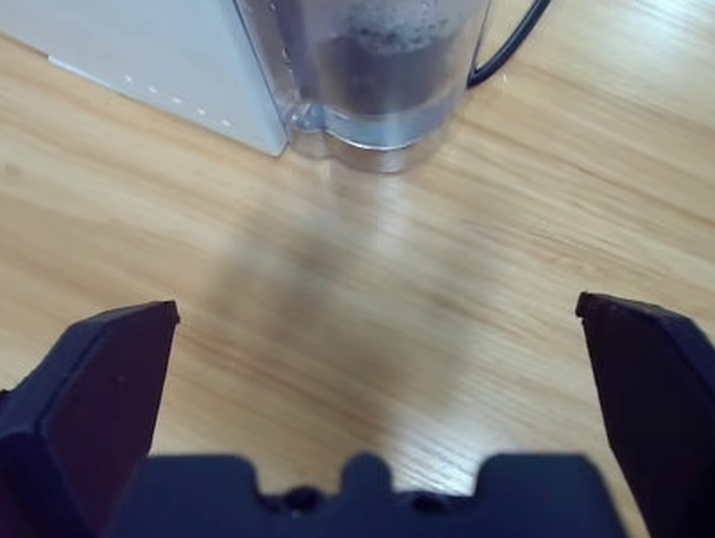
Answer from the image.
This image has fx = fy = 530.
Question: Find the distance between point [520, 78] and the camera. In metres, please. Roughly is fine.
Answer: It's about 0.26 metres away.

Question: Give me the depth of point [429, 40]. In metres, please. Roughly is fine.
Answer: 0.17 metres or so.

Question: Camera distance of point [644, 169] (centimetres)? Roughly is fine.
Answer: Estimated at 25 centimetres.

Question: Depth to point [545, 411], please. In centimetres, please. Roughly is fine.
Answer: I'd say 23 centimetres.

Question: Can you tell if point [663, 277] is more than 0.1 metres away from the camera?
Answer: Yes.

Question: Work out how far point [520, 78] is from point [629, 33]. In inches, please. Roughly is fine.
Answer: That's roughly 2 inches.

